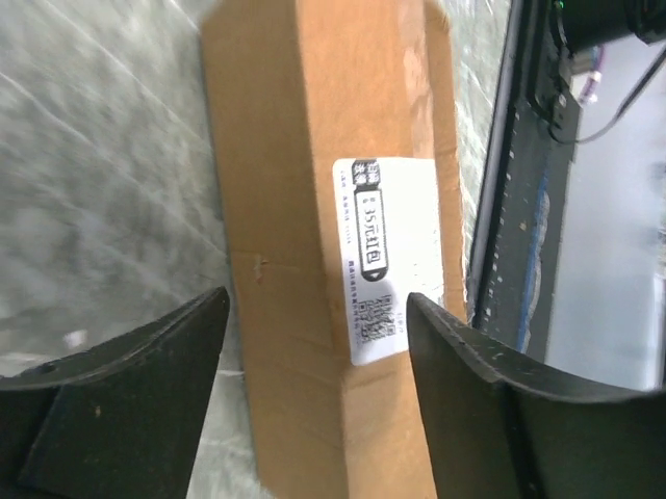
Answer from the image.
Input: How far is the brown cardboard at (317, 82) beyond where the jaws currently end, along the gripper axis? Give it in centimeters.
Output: approximately 4.8 cm
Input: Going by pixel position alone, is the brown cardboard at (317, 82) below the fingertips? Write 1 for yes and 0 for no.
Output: 0
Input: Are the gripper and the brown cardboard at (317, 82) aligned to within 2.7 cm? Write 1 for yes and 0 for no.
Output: 0
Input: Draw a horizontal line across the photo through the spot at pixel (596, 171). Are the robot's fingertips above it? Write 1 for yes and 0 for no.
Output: 0
